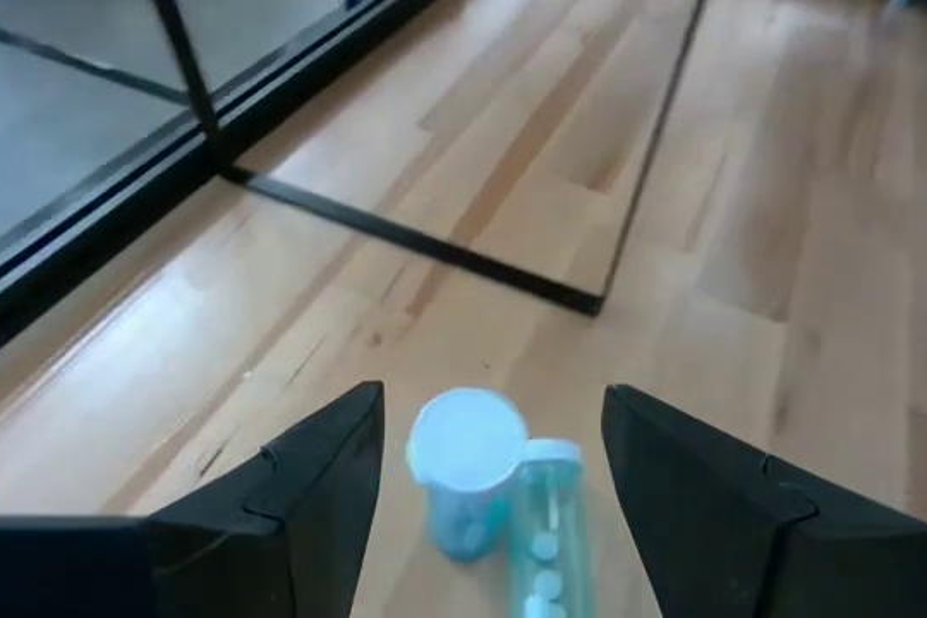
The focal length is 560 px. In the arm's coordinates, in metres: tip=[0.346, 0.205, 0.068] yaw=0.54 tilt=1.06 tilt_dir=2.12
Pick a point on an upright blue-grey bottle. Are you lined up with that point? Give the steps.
Upright blue-grey bottle: at (464, 464)
Spot straight below the gripper: (501, 454)
Error right in the picture ≈ -0.007 m
Error up in the picture ≈ -0.003 m
Picture right, in the arm's axes = (cos(yaw), sin(yaw)) = (cos(0.54), sin(0.54)) = (0.858, 0.514)
Picture up, in the arm's axes = (-sin(yaw), cos(yaw)) = (-0.514, 0.858)
Move = error right × picture right + error up × picture up = -0.007 × (0.858, 0.514) + (-0.003) × (-0.514, 0.858) = (-0.004, -0.006) m
Target = tip + move = (0.346, 0.205) + (-0.004, -0.006) = (0.342, 0.199) m
Length of the move = √((-0.004)² + (-0.006)²) = 0.007 m
Lined up (within 0.02 m)? 0.007 < 0.02, so yes
